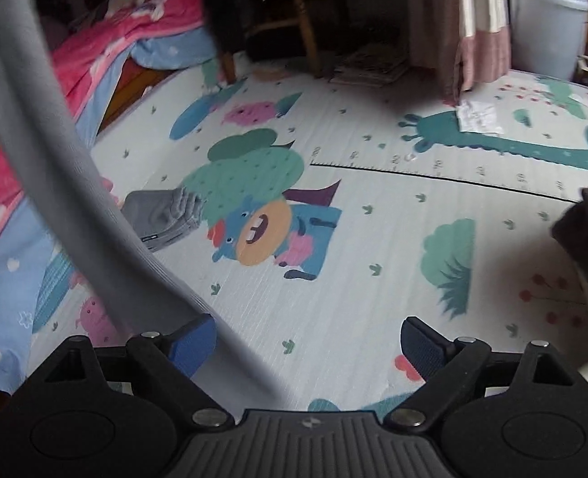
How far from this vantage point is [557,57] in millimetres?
799

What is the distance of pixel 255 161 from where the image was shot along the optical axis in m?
0.859

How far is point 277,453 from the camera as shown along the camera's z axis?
4.8 centimetres

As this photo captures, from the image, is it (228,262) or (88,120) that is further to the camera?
(88,120)

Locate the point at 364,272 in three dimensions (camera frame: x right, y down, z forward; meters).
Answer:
(0.124, 0.058, 0.578)

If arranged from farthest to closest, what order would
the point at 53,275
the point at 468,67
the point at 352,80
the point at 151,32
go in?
the point at 352,80 > the point at 151,32 > the point at 53,275 > the point at 468,67

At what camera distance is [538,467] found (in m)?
0.035

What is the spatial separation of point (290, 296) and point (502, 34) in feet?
2.903

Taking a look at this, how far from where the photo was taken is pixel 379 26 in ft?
3.782

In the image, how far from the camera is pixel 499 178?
0.633 metres

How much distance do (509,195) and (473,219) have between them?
0.390 ft

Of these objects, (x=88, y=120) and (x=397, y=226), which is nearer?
(x=397, y=226)

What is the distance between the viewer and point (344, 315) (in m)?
0.536

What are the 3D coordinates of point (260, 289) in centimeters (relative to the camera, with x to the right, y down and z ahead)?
(-6.2, 9.1, 60.8)

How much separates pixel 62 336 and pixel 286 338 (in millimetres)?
561

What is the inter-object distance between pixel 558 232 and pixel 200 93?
120.8 cm

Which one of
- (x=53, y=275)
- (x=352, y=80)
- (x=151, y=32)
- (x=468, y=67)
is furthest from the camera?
(x=352, y=80)

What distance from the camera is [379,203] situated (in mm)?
667

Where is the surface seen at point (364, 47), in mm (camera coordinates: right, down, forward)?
(266, -742, 1129)

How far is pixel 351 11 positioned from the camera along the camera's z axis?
1.221m

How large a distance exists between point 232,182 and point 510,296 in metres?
0.668

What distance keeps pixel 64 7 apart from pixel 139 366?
330.8 centimetres

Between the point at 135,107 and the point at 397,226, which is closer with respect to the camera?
the point at 397,226
